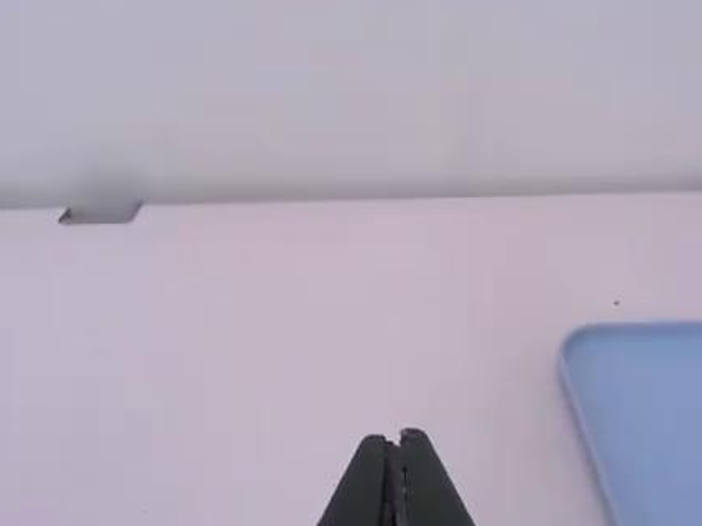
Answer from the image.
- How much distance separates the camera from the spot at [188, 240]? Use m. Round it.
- 0.54 m.
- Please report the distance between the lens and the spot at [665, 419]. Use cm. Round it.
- 35 cm.
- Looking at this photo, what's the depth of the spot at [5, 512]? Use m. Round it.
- 0.33 m.
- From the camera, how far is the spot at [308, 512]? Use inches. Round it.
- 12 in.
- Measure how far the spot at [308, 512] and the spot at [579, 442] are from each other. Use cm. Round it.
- 15 cm.
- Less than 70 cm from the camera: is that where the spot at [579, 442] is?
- Yes.
